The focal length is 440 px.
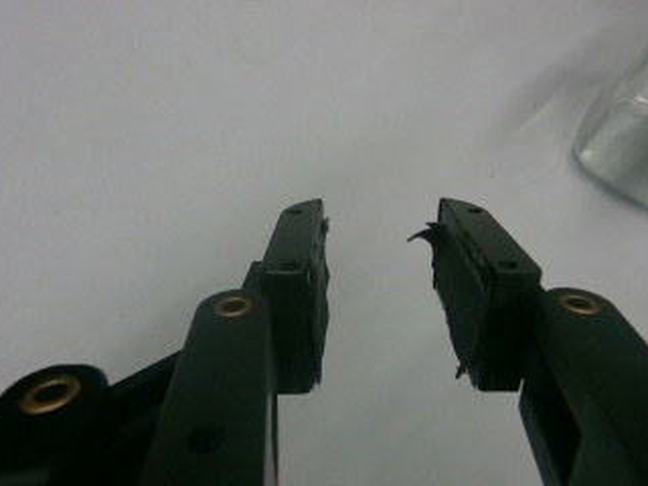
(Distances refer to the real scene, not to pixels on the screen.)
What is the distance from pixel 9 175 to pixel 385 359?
0.177m

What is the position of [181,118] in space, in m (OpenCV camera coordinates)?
(-0.068, -0.060, 0.214)

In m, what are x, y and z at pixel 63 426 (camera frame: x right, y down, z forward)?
(-0.032, 0.023, 0.056)

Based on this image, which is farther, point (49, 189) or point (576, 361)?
point (49, 189)

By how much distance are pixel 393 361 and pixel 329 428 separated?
0.035 m

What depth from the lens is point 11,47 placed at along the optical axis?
0.224 meters

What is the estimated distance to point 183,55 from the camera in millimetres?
230

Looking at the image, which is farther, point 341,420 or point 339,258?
point 339,258

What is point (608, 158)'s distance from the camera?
223 mm

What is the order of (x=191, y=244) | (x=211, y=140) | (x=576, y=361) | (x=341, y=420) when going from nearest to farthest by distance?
1. (x=576, y=361)
2. (x=341, y=420)
3. (x=191, y=244)
4. (x=211, y=140)

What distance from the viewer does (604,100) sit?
0.789 ft

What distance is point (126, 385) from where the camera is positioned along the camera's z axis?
0.069 meters

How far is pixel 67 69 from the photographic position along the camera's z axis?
0.221m

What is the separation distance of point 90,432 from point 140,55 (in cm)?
21.7

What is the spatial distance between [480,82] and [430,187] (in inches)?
3.11

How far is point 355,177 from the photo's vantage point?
0.680 feet

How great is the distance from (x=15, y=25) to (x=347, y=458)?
0.259m

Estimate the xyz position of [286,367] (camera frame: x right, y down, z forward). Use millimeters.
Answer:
(-7, 24, 85)

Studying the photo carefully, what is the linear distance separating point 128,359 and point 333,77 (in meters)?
0.165

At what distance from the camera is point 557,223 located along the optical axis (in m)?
0.205

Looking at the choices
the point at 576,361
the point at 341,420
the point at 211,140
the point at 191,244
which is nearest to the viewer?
the point at 576,361

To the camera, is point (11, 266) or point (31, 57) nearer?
point (11, 266)

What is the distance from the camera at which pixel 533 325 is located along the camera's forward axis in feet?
0.243
